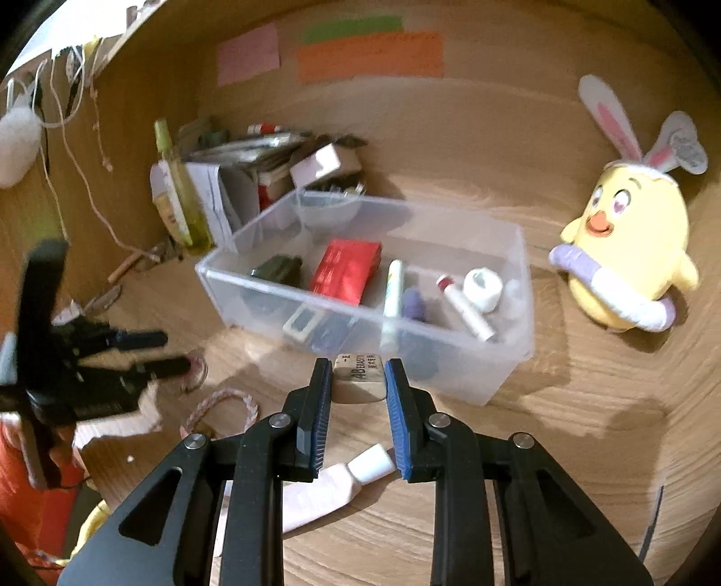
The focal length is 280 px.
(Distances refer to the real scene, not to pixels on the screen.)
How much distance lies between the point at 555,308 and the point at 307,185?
1.086 ft

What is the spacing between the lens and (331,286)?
264mm

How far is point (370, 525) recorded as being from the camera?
0.13 meters

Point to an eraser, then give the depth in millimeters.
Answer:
[361, 377], 118 millimeters

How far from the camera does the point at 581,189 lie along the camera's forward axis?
0.793 feet

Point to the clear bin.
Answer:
(509, 361)

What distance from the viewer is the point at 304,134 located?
0.35 m

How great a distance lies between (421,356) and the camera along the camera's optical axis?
0.540ft

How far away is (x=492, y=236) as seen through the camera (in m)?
0.24

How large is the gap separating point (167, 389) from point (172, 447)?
0.06 meters

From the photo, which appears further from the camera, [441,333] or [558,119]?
[558,119]

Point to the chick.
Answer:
[631,253]

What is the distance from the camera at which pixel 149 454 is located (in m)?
0.16

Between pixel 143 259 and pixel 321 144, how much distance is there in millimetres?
364

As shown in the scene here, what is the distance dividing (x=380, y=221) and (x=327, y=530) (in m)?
0.28

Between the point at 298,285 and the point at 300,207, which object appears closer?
the point at 298,285

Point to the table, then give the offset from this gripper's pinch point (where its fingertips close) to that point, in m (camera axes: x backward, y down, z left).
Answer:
(563, 406), offset (-0.036, 0.050, -0.166)

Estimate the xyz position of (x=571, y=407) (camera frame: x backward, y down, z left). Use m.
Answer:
(-0.162, 0.088, -0.175)

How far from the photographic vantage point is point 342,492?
0.432ft

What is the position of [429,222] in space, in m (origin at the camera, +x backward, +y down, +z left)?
(-0.265, -0.077, -0.073)

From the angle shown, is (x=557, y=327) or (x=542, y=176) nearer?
(x=557, y=327)
